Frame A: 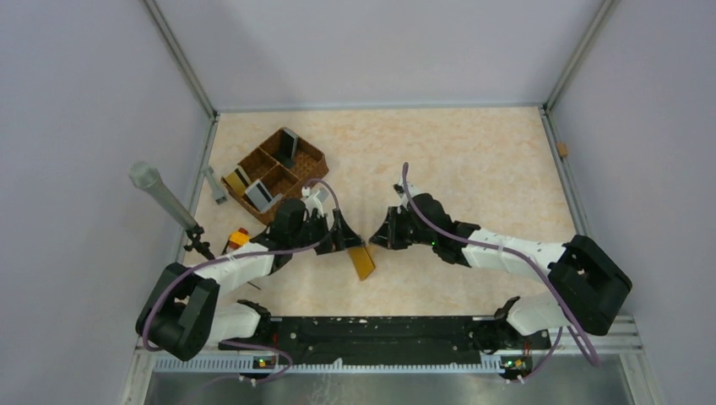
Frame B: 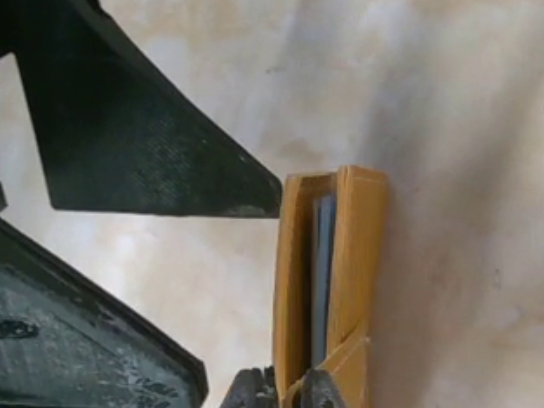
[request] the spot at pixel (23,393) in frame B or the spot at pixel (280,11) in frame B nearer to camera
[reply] The spot at pixel (23,393) in frame B.
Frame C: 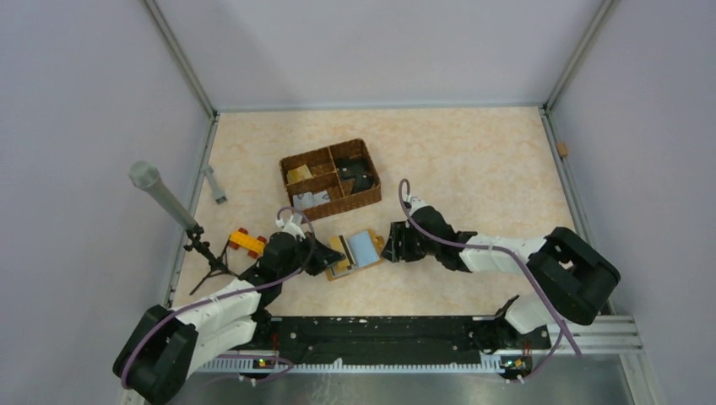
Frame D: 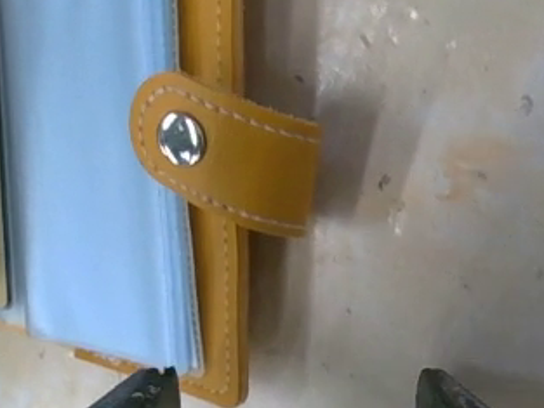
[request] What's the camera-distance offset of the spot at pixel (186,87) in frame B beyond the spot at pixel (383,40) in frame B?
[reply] 2.6 inches.
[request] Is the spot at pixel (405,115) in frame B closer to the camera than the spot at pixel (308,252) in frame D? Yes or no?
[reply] No.
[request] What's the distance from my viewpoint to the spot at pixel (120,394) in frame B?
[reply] 6.0 inches.
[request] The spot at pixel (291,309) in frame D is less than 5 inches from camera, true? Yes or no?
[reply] No.
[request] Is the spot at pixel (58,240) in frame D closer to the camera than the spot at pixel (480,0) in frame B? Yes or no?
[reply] Yes.
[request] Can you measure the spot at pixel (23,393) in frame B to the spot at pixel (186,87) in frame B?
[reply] 7.1 inches.
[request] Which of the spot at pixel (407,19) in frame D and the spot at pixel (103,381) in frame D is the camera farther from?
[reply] The spot at pixel (103,381) in frame D.
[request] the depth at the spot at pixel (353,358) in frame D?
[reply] 6.3 inches.
